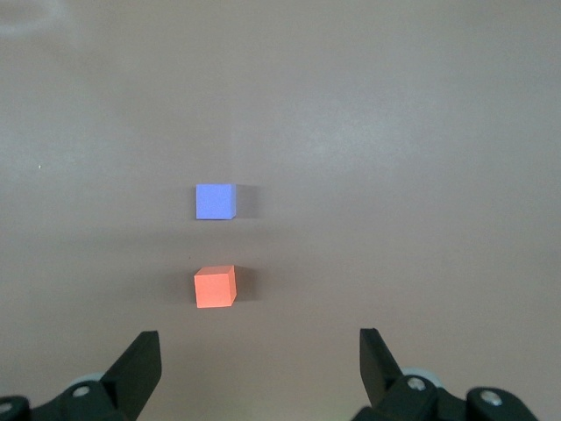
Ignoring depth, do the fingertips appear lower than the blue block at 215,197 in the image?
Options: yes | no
yes
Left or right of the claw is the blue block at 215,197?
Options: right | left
left
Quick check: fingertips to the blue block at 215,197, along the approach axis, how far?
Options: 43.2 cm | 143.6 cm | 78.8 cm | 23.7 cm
43.2 cm
